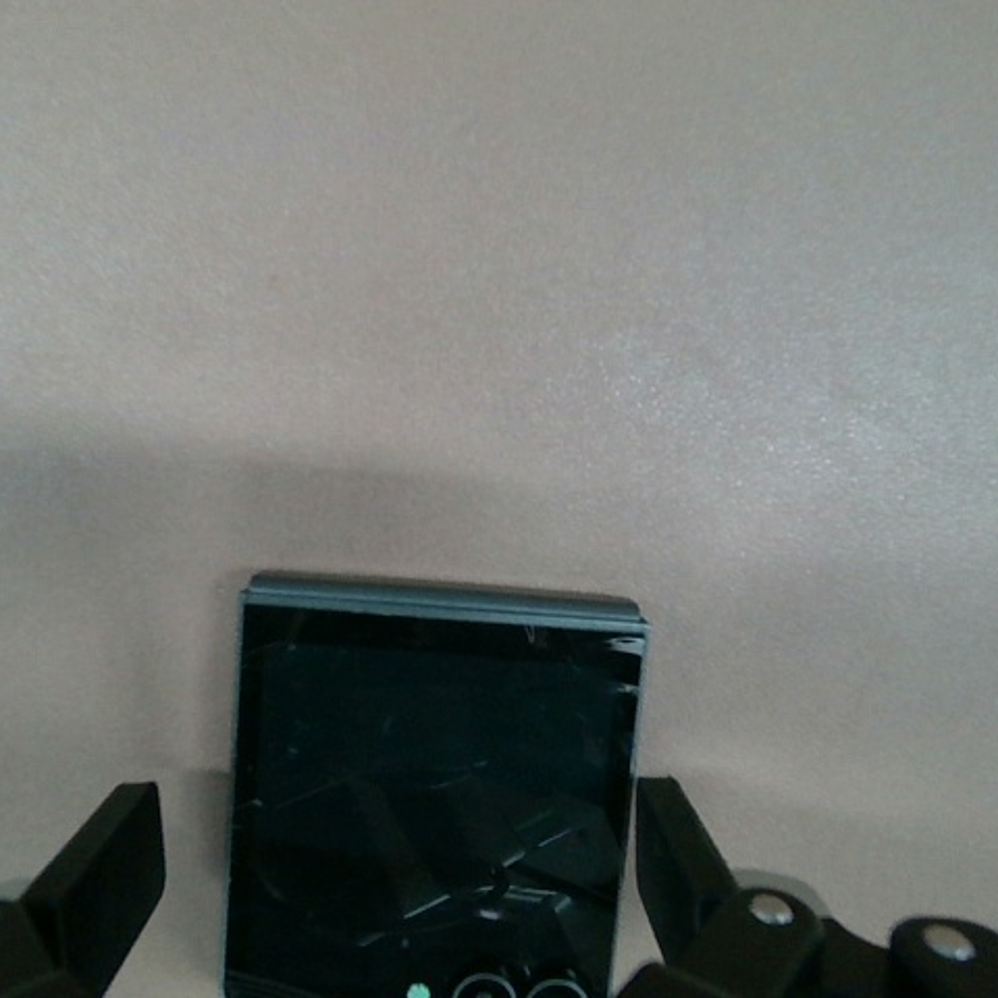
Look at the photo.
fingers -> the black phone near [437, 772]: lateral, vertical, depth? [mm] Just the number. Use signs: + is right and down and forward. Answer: (8, -15, -22)
